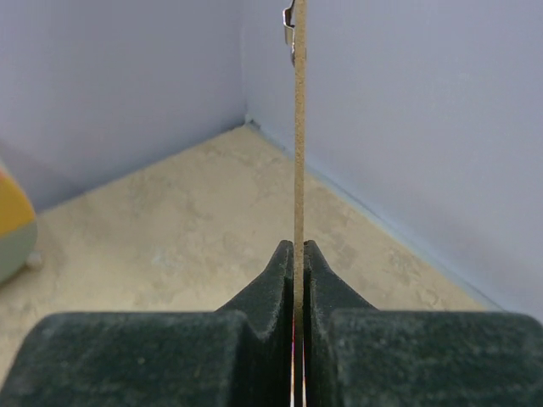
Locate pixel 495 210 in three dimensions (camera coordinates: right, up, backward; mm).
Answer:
(328, -11, -512)

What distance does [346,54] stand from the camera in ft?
1.990

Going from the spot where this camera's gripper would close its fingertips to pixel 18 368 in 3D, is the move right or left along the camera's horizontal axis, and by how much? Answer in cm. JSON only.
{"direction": "left", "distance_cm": 3.3}

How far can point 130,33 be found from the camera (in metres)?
0.660

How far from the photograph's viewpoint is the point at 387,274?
60.9 cm

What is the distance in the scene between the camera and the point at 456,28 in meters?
0.448

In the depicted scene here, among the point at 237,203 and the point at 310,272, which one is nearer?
the point at 310,272

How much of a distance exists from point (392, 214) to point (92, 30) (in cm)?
60.0

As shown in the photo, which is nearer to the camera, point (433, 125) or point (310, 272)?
point (310, 272)

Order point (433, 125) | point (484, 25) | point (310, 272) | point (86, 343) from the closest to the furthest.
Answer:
point (86, 343) → point (310, 272) → point (484, 25) → point (433, 125)

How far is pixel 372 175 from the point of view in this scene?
26.78 inches

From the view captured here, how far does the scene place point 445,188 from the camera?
0.564m

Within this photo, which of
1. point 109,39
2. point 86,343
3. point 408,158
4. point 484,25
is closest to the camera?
point 86,343

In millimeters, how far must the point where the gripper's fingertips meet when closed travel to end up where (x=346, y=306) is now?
70

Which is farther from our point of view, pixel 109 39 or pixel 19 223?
pixel 109 39

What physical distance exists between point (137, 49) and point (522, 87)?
616mm

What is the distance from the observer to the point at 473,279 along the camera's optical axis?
0.593 metres

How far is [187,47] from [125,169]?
0.284 metres

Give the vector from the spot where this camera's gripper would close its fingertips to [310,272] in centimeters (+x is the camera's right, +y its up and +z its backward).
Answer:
(0.0, -0.2, 4.6)

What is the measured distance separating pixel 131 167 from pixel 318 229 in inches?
16.84

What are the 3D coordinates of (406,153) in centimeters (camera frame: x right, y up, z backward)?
(22.5, 8.2, -59.5)

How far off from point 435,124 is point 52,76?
0.609m

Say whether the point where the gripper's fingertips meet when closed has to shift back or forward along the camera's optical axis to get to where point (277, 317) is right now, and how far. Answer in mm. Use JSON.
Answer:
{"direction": "back", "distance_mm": 76}

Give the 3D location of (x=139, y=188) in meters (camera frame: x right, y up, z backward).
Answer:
(-0.258, 0.029, -0.749)

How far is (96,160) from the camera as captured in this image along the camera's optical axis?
0.754m

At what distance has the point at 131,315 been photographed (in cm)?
3.5

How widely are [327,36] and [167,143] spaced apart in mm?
419
